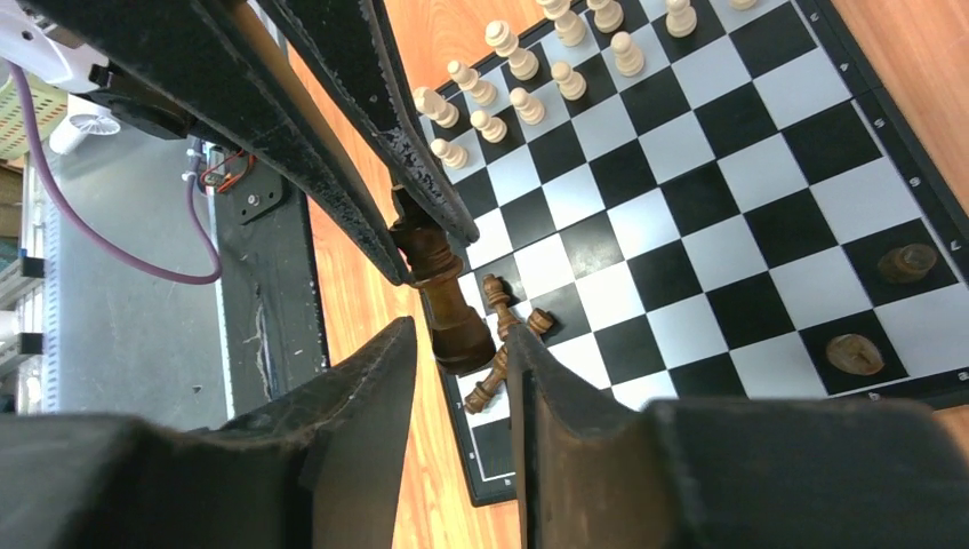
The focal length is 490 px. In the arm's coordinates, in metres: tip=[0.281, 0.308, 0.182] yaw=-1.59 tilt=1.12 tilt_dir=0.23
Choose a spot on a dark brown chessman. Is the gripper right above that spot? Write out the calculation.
Dark brown chessman: at (462, 345)
Where the gripper would land: (460, 331)
Gap right in the image ≈ 0.008 m
Gap up in the image ≈ -0.005 m
Image right, in the arm's axes = (cos(yaw), sin(yaw)) = (cos(-1.59), sin(-1.59)) = (-0.019, -1.000)
Image up, in the arm's axes = (-sin(yaw), cos(yaw)) = (1.000, -0.019)
Move = gap right · image right + gap up · image up = 0.008 · (-0.019, -1.000) + (-0.005) · (1.000, -0.019) = (-0.005, -0.008) m
New position = tip + move = (0.281, 0.308) + (-0.005, -0.008) = (0.276, 0.300) m
Length of the move = √((-0.005)² + (-0.008)²) = 0.009 m
Lined up (within 0.02 m)? 0.009 < 0.02, so yes
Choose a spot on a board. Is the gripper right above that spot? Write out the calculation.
Board: at (701, 203)
Where the gripper would land: (460, 331)
Gap right in the image ≈ 0.065 m
Gap up in the image ≈ 0.073 m
Image right, in the arm's axes = (cos(yaw), sin(yaw)) = (cos(-1.59), sin(-1.59)) = (-0.019, -1.000)
Image up, in the arm's axes = (-sin(yaw), cos(yaw)) = (1.000, -0.019)
Move = gap right · image right + gap up · image up = 0.065 · (-0.019, -1.000) + 0.073 · (1.000, -0.019) = (0.072, -0.066) m
New position = tip + move = (0.281, 0.308) + (0.072, -0.066) = (0.353, 0.242) m
Length of the move = √(0.072² + (-0.066)²) = 0.098 m
Lined up (within 0.02 m)? 0.098 ≥ 0.02, so no
